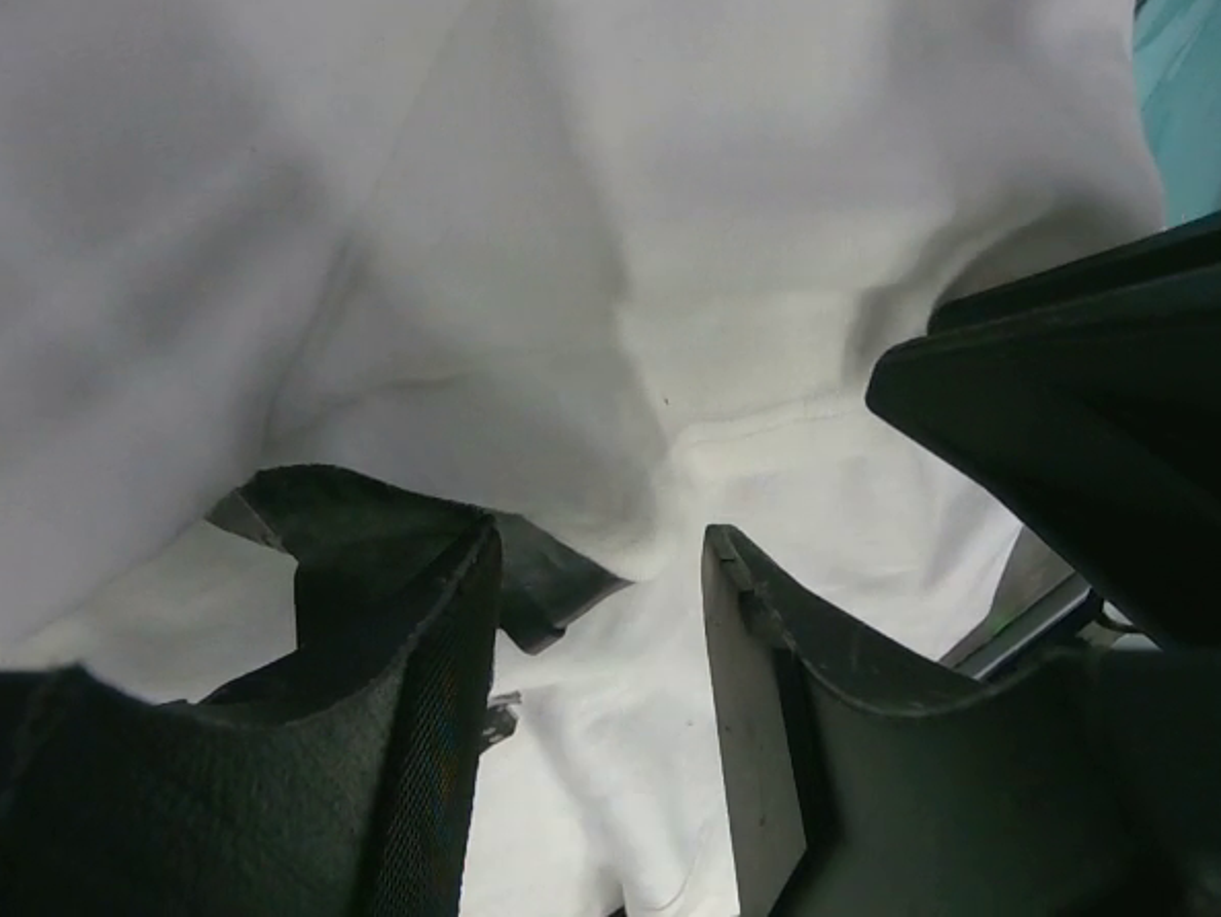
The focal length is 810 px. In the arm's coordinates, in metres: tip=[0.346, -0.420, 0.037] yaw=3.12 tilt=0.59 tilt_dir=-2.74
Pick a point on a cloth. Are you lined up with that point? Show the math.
Cloth: at (551, 227)
Going straight down, the gripper lands at: (599, 518)
Error right in the picture: about -0.003 m
Error up in the picture: about 0.056 m
Picture right, in the arm's axes = (cos(yaw), sin(yaw)) = (cos(3.12), sin(3.12)) = (-1.000, 0.022)
Picture up, in the arm's axes = (-sin(yaw), cos(yaw)) = (-0.022, -1.000)
Move = error right * picture right + error up * picture up = -0.003 * (-1.000, 0.022) + 0.056 * (-0.022, -1.000) = (0.002, -0.056) m
New position = tip + move = (0.346, -0.420) + (0.002, -0.056) = (0.348, -0.476) m
Distance to move = sqrt(0.002^2 + (-0.056)^2) = 0.056 m
Lined up (within 0.02 m)? 0.056 >= 0.02, so no
